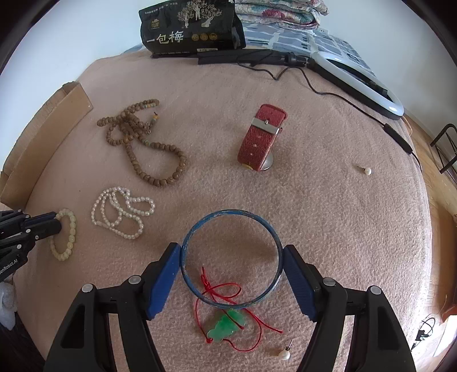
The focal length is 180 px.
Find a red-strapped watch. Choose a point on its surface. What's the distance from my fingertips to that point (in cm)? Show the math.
Where the fingertips would meet: at (231, 247), depth ≈ 12.9 cm
Red-strapped watch: at (265, 128), depth ≈ 11.1 cm
Forward = object depth - fingertip depth = 11.1 - 12.9 = -1.8 cm
Right of the fingertips ≈ 2.3 cm
Down from the fingertips ≈ -8.4 cm
Distance = √(forward² + right² + down²) = √((-1.8)² + 2.3² + (-8.4)²) = 8.9 cm
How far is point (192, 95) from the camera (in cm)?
20.8
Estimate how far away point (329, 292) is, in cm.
6.1
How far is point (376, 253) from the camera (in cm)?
11.8
